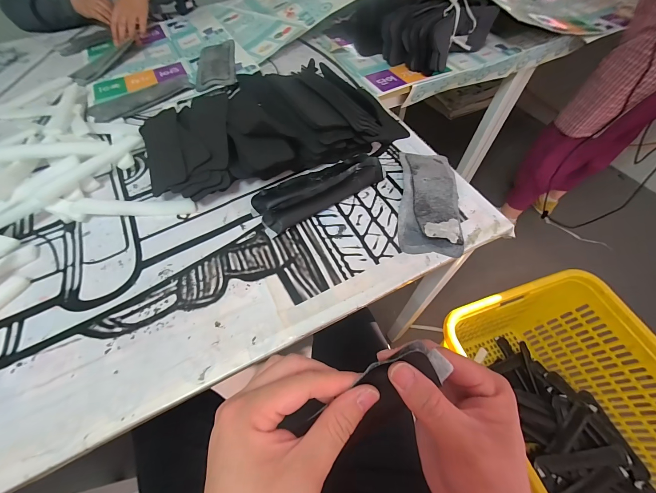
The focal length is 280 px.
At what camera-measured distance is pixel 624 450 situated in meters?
0.81

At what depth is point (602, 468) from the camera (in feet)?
2.67

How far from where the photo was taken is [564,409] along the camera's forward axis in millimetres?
886

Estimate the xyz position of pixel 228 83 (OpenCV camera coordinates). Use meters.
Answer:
(-0.243, -0.396, 0.673)

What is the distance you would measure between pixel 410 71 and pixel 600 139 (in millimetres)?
841

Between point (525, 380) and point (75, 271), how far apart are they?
1.32 m

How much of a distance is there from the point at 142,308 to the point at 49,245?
0.22 m

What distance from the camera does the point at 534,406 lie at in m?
0.91

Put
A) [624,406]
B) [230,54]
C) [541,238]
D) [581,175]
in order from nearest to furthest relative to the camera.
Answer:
[230,54] → [624,406] → [581,175] → [541,238]

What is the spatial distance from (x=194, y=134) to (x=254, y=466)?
512 mm

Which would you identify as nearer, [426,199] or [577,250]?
[426,199]

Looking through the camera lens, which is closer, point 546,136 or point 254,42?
point 254,42

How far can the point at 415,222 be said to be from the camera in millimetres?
446

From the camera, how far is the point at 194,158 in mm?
469

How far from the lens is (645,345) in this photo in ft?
2.43

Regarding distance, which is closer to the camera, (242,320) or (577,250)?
(242,320)

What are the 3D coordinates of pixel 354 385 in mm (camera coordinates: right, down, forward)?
(18, 94, 187)

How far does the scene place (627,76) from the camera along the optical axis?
0.84m

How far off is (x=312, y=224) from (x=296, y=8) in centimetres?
83.2

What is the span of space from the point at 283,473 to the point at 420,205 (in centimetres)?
40.5

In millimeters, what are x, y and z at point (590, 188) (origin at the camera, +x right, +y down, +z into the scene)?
(1253, -277, 1320)

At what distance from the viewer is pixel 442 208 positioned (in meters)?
0.46

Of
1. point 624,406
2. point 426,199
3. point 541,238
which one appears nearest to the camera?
point 426,199
